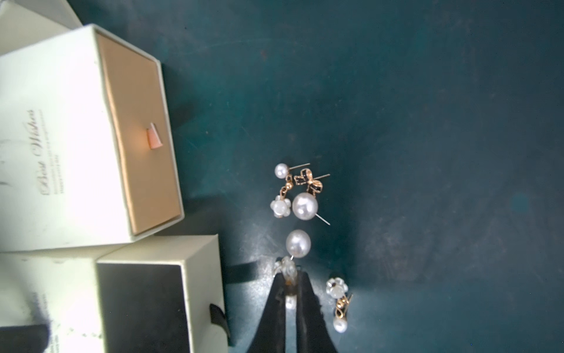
Query: i need the depth for the surface at [303, 205]
Report lengths in cm. Round it.
Result: 11 centimeters
Query: Camera-to-pearl earring at pixel [298, 244] range? Report lengths in cm. Round it.
Result: 11 centimeters
Query: how far away is the black-lined drawer at pixel [144, 305] from the camera in this shot
Report lengths in cm. Round it.
Result: 10 centimeters
Query: Range to the closed box at pixel [91, 137]? Report lengths in cm. Round it.
Result: 9 centimeters
Query: distance the surface at [201, 302] and the closed box at pixel [91, 137]
Report lengths in cm. Round it.
Result: 9 centimeters
